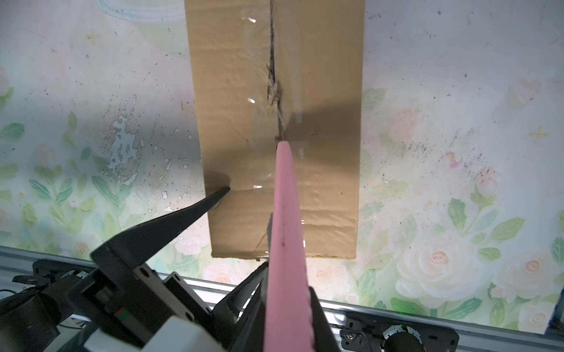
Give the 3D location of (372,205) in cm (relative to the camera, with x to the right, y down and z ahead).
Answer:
(14.2, 3.3, 33.2)

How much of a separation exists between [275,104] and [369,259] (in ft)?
1.007

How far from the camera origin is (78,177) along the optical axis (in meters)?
0.359

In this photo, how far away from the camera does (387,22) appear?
0.285 metres

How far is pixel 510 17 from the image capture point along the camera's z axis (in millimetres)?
275

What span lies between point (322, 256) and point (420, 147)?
0.250 m

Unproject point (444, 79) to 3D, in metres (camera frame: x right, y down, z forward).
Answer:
(0.233, -0.146, 0.293)

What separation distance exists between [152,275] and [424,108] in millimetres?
380

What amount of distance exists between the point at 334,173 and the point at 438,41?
28.7 cm

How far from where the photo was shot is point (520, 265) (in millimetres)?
334

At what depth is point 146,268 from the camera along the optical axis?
12.5 centimetres

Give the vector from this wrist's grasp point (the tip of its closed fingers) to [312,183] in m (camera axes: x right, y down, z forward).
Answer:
(0.022, -0.051, 0.069)

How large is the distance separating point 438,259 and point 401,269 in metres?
0.063

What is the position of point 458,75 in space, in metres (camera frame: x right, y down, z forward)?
(0.251, -0.151, 0.291)

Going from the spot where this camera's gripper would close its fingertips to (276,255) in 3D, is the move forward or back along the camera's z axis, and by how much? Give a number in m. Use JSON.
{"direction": "back", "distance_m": 0.018}

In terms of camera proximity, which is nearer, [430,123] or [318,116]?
[318,116]

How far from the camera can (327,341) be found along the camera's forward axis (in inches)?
2.48

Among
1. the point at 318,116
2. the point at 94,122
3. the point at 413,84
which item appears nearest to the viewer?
the point at 318,116

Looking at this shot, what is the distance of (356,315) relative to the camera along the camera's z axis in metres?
0.367

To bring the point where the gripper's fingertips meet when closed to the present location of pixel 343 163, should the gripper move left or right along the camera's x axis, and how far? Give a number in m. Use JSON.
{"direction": "right", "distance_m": 0.046}

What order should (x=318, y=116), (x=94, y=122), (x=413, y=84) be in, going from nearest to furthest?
(x=318, y=116), (x=413, y=84), (x=94, y=122)

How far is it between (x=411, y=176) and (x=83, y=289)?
38.1cm

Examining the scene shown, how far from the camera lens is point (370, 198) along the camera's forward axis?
0.330 m

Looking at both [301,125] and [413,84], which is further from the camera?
[413,84]

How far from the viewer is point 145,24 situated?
1.007 ft

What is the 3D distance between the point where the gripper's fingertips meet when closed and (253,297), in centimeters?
8.7
